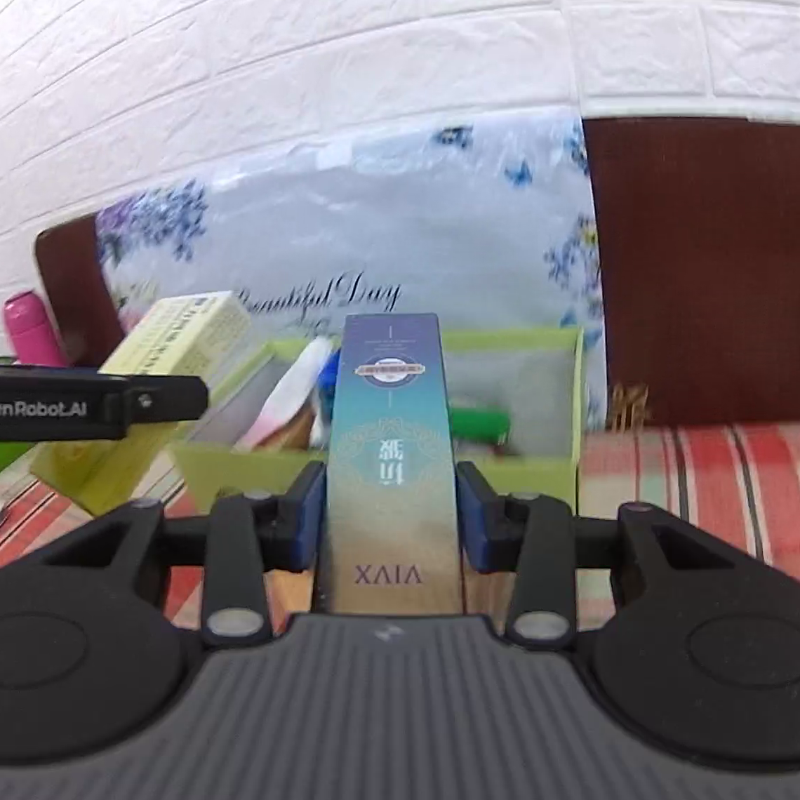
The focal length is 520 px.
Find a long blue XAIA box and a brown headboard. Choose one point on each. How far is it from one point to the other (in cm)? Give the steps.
Long blue XAIA box: at (389, 439), depth ~ 13.1 cm
Brown headboard: at (716, 262), depth ~ 32.3 cm
Difference in the image plane ~ 25.4 cm
Depth difference = 32.3 - 13.1 = 19.2 cm
Straight-line distance = sqrt(difference in the image plane**2 + depth difference**2) = sqrt(25.4**2 + 19.2**2) = 31.8 cm
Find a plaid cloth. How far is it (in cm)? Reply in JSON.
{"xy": [758, 488], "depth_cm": 28.5}
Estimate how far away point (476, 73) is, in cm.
34.5
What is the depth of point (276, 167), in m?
0.412
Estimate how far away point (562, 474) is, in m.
0.247
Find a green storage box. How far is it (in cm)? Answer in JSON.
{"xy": [554, 340], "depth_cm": 38.2}
